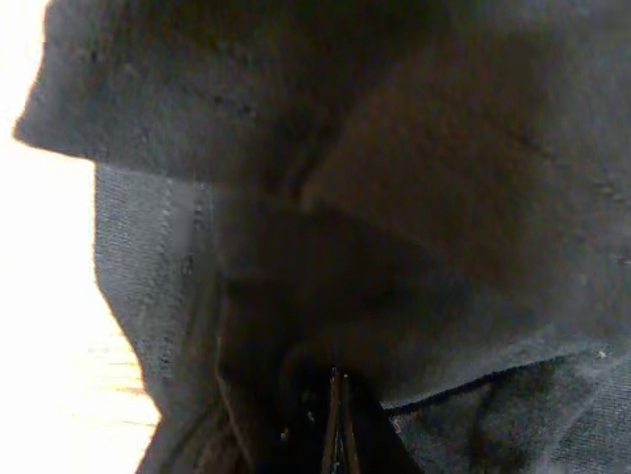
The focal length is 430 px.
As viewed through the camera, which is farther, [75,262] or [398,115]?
[75,262]

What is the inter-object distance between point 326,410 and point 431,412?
0.136 ft

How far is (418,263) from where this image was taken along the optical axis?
0.090 m

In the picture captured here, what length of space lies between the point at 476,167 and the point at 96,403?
0.426ft

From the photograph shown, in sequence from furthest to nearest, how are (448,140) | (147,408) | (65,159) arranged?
1. (147,408)
2. (65,159)
3. (448,140)

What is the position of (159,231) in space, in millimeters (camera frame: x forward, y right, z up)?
(106, -38, 1)

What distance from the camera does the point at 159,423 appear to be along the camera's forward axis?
0.401 ft

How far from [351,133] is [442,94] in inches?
0.75

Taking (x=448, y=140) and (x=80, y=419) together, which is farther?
(x=80, y=419)

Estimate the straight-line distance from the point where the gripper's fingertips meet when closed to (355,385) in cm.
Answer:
1.4

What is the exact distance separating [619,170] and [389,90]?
4.6 centimetres

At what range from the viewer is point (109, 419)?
0.447 ft

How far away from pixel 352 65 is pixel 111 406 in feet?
0.399

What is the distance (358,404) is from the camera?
73 mm

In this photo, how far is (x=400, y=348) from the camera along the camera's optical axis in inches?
3.57

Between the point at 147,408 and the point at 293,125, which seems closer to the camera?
the point at 293,125

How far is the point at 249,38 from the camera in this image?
0.281ft

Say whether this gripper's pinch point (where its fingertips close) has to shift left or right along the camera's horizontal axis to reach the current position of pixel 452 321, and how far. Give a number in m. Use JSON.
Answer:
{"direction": "right", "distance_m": 0.024}

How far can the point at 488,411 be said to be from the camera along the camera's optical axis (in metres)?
0.097

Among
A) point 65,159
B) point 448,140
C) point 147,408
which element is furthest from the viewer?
point 147,408

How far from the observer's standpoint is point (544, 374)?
0.091 m

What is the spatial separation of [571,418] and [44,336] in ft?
0.471

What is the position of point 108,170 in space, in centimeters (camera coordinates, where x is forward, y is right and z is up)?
(10.6, -5.0, 1.6)

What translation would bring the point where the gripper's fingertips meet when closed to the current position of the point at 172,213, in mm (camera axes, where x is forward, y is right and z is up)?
(9, -39, 40)

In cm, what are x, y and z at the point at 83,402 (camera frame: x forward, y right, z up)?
(13.7, -7.2, -5.2)

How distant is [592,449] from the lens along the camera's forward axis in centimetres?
9.3

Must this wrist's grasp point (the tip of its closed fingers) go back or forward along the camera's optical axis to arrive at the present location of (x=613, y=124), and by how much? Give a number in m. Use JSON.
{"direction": "back", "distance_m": 0.019}
